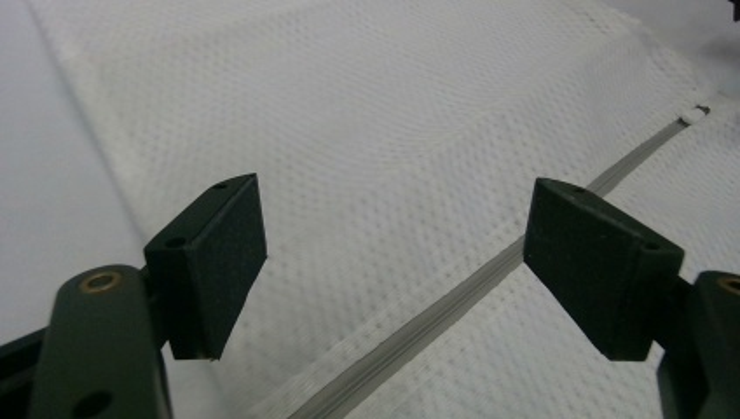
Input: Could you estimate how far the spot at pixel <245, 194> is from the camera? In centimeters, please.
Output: It's about 9.3 cm away.
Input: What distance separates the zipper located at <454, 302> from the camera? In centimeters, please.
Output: Somewhere near 17.5 cm.
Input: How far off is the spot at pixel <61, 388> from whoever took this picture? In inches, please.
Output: About 1.9 in.
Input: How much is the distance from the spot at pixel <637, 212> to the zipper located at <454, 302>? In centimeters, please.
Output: My estimate is 13.0 cm.
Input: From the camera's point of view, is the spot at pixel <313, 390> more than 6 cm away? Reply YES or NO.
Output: YES.
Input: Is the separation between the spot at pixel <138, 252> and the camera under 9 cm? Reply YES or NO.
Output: NO.
